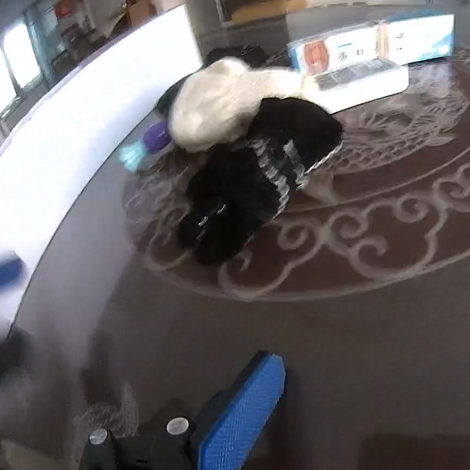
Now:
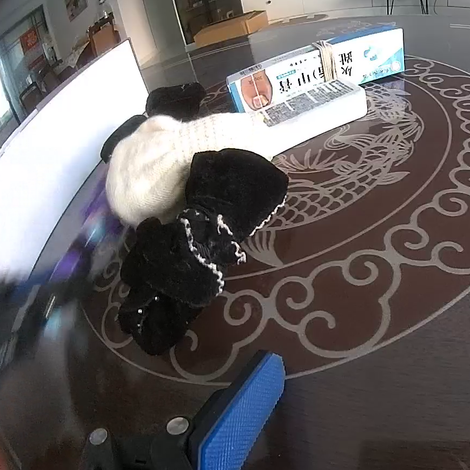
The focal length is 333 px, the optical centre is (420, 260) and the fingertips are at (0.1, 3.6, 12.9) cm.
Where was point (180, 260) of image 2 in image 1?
[251, 173]
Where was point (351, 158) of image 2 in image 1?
[402, 123]
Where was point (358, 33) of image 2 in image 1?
[413, 15]
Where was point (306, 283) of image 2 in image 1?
[359, 217]
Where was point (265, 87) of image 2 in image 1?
[323, 56]
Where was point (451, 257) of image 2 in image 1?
out of view
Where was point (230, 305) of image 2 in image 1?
[285, 231]
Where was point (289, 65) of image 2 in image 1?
[347, 37]
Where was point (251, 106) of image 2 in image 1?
[310, 71]
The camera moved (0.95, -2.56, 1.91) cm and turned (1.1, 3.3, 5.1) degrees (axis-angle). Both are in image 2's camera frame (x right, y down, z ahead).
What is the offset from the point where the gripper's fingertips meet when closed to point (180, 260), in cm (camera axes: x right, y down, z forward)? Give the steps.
Match in image 1: (251, 173)
Lens distortion: too large to triangulate
Depth: about 10.3 cm
Right of the camera: about -9.1 cm
Down from the camera: about 0.0 cm
Offset = (right, down, depth) - fingertips = (-9.1, 0.0, 10.3) - (0.1, 3.6, 12.9) = (-9.2, -3.6, -2.6) cm
Between the fingers? no
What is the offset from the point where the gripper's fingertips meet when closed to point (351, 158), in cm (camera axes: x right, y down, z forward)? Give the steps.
Match in image 1: (402, 123)
Lens distortion: too large to triangulate
Depth: about 19.4 cm
Right of the camera: about -4.2 cm
Down from the camera: about -6.2 cm
Offset = (right, down, depth) - fingertips = (-4.2, -6.2, 19.4) - (0.1, 3.6, 12.9) = (-4.3, -9.8, 6.5) cm
Between the fingers? no
